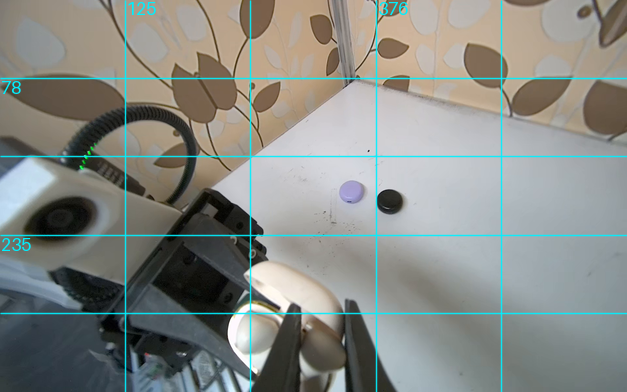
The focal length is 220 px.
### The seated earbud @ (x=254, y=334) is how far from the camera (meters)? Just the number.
0.098

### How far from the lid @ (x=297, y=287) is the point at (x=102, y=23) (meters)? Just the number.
0.593

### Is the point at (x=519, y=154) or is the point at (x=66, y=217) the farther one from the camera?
point at (x=519, y=154)

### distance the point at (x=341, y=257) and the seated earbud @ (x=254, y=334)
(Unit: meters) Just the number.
0.302

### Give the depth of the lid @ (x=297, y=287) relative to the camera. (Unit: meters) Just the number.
0.100

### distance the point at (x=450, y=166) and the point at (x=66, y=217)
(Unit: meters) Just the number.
0.524

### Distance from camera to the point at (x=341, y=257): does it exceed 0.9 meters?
nope

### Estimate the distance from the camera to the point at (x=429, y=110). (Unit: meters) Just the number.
0.588

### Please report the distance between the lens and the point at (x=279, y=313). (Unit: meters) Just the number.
0.106

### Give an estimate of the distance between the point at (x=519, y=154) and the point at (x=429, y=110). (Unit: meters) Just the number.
0.228

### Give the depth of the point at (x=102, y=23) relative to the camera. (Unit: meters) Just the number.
0.403

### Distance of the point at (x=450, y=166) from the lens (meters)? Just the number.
0.455

